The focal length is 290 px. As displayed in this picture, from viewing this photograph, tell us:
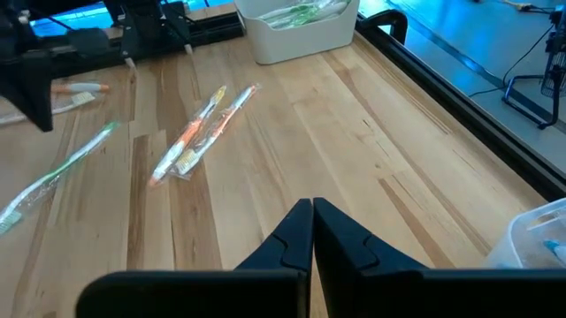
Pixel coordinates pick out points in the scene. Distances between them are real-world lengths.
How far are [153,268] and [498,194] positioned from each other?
0.347m

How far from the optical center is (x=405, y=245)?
0.262m

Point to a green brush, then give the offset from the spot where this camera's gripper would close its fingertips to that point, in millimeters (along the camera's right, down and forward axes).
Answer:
(61, 172), offset (-295, -1, 245)

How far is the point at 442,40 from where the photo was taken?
2120mm

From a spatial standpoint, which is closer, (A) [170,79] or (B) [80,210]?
(B) [80,210]

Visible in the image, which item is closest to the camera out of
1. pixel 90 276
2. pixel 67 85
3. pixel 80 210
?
pixel 90 276

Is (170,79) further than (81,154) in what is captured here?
Yes

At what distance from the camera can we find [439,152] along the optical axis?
33.1cm

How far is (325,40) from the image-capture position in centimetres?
47.9

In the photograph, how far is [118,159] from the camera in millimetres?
364

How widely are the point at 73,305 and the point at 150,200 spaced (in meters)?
0.112

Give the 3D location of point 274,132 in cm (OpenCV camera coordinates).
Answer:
(-1.8, -3.4, 37.4)

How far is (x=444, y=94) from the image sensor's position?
37.6 cm

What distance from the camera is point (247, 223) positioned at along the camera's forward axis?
0.289 metres

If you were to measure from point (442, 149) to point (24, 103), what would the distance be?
0.465 metres

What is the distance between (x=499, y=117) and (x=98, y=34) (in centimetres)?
184.2

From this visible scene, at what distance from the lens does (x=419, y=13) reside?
2429 millimetres

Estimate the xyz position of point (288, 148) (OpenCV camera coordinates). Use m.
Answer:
(0.000, -0.012, 0.353)
